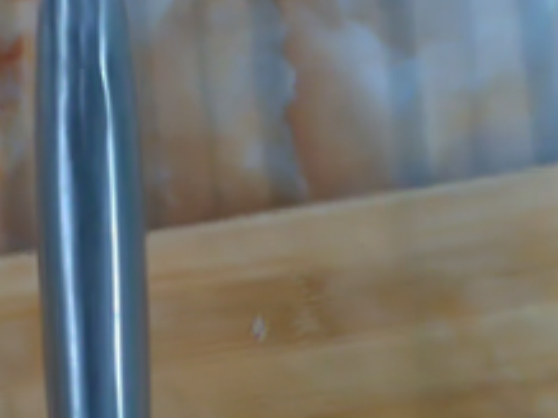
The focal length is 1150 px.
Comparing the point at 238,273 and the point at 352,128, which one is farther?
the point at 352,128

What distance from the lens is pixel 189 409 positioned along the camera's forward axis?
0.318 m

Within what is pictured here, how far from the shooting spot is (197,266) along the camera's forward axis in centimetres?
32.6

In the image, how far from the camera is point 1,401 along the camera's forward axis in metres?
0.312

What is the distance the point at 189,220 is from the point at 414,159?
69 millimetres

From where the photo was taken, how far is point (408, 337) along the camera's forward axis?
1.081 ft

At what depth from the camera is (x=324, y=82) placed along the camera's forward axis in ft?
1.172

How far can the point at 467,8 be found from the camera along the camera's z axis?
366mm

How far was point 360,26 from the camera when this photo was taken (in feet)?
1.186

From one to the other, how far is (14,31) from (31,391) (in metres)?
0.111

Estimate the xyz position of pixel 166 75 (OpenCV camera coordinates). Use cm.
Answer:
(-3.4, -4.0, 35.2)

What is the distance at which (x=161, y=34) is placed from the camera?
0.354 meters

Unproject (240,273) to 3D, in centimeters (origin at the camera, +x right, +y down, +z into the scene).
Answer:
(-1.1, 1.8, 32.7)

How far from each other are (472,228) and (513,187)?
0.054ft

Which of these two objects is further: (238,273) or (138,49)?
(138,49)

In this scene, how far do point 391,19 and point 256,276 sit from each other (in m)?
0.092

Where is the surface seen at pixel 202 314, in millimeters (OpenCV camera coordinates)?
(-21, 30, 324)

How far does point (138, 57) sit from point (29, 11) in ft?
0.119

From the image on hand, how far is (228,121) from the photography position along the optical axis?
0.352 m

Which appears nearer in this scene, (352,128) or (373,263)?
(373,263)

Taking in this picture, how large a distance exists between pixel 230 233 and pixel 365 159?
5.1 cm
